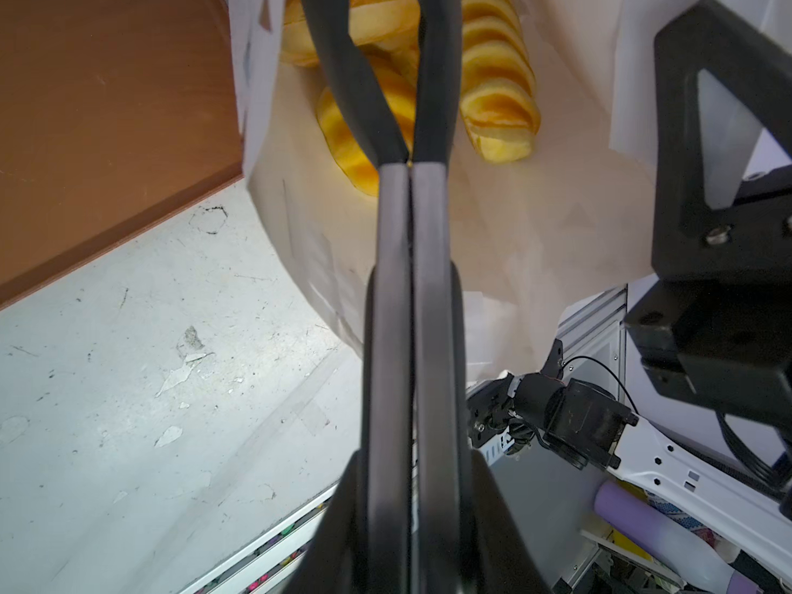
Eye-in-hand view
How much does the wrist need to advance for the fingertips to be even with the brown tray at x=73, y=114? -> 170 millimeters
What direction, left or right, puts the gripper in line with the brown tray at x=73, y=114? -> left
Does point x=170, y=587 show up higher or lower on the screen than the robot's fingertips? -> lower
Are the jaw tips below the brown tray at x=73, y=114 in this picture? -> yes
